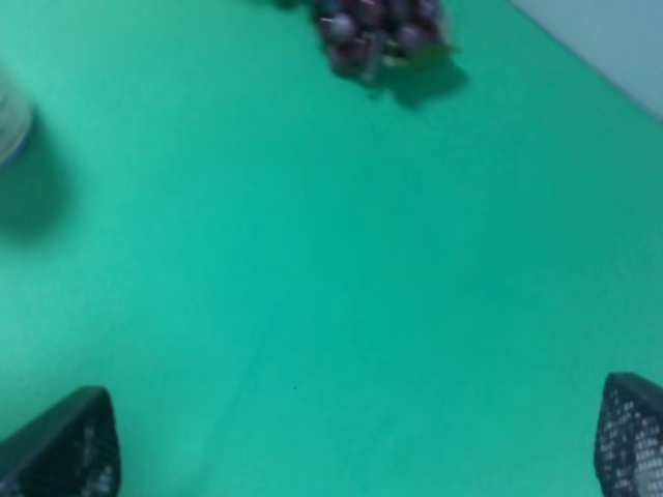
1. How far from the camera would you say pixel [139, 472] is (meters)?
0.363 meters.
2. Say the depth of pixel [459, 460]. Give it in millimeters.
390 millimeters.
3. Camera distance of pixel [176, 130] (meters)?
0.413 meters.
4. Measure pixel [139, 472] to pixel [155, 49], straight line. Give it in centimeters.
26.8 centimeters.
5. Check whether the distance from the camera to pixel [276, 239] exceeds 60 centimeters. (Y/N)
N.
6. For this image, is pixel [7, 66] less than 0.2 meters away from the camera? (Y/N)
N.
